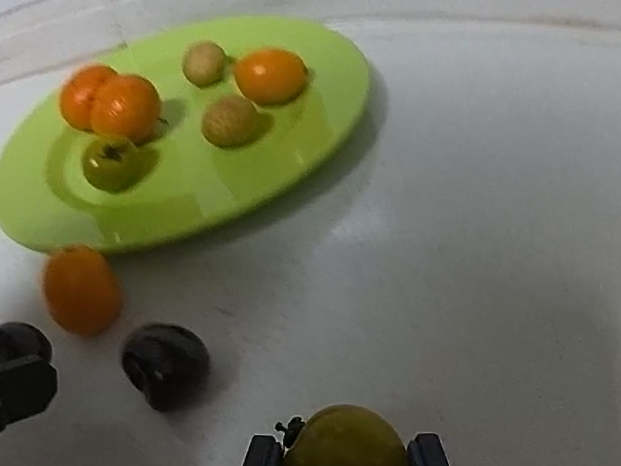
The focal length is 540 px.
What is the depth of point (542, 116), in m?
0.259
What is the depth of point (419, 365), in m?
0.179
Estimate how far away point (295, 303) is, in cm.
20.1
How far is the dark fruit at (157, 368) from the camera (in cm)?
17.6
